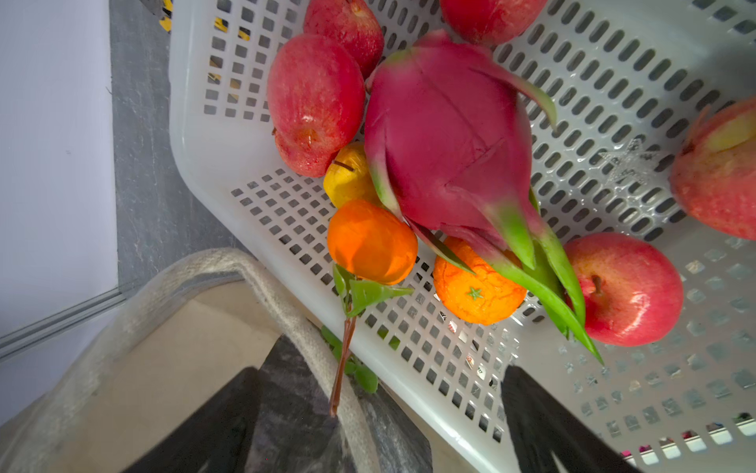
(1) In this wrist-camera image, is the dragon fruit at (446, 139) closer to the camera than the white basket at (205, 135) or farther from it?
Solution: Closer
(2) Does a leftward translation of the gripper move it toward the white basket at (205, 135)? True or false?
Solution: True
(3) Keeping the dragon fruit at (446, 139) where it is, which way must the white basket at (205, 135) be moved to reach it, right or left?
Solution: Right
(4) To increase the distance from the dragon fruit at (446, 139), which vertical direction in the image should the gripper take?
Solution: Down
